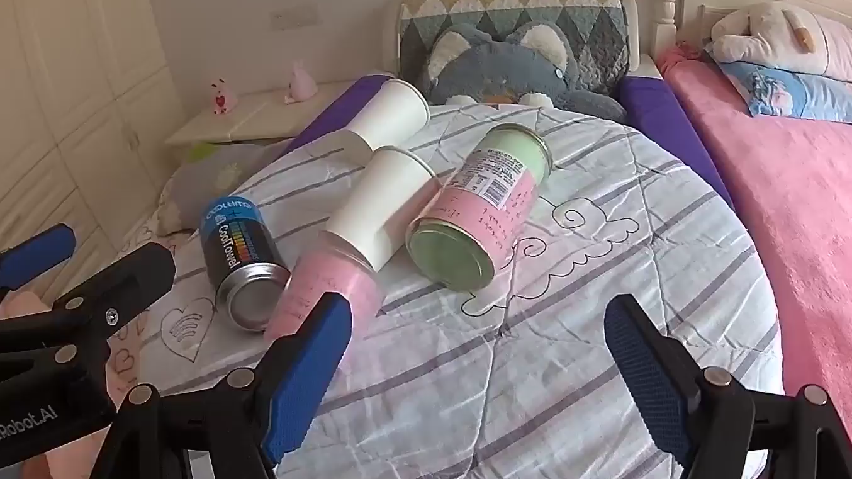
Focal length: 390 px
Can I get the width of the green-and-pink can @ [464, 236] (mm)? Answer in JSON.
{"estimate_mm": 62}
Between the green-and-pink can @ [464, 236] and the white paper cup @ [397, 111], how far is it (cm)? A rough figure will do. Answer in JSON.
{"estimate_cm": 22}
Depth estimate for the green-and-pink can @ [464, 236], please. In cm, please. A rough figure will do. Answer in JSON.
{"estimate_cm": 24}
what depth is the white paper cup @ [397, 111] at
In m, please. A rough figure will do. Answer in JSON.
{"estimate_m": 0.41}
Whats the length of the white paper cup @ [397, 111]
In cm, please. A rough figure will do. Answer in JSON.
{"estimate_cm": 11}
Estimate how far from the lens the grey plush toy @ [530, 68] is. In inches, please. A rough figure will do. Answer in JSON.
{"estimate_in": 36}
